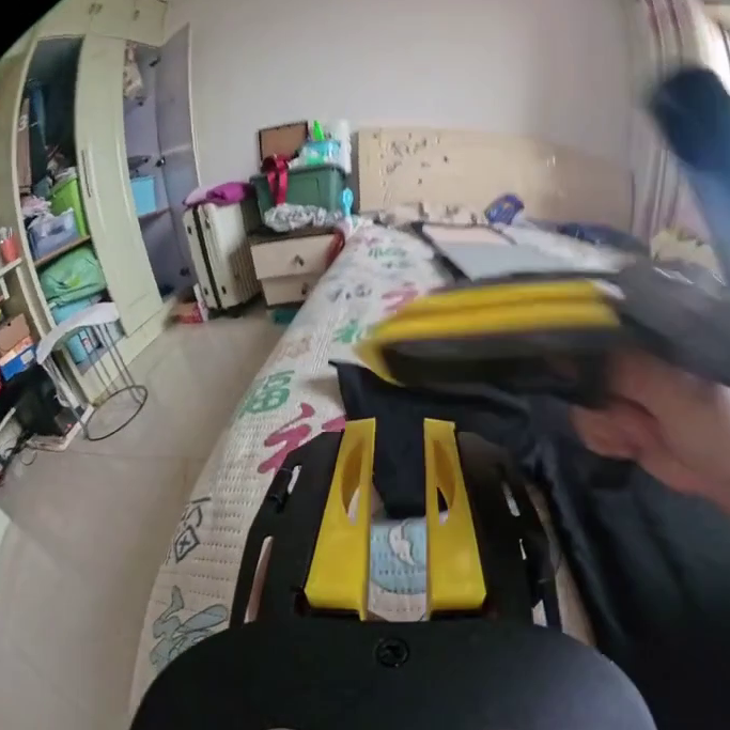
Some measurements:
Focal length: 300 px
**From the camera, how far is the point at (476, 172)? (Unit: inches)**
87.2 in

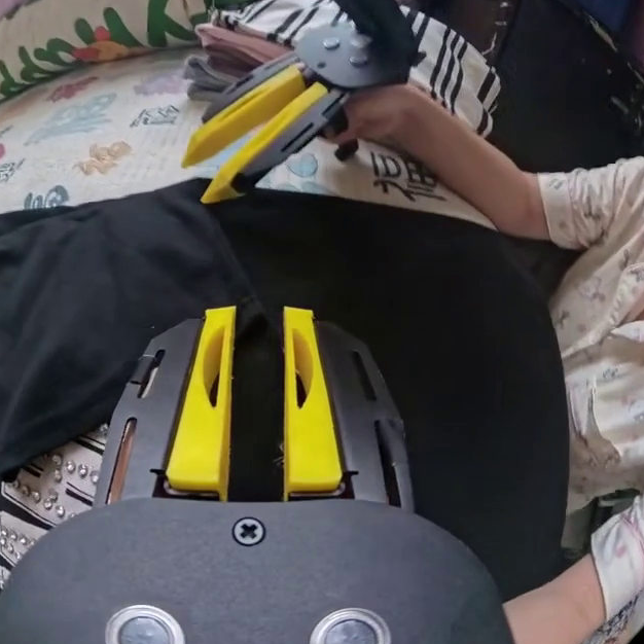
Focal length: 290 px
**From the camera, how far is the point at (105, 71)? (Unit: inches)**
19.4 in

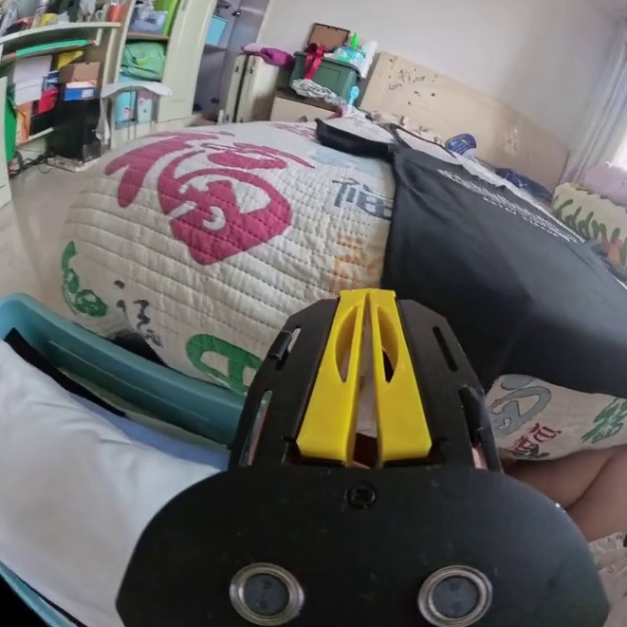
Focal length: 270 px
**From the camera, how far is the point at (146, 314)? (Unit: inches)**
11.8 in

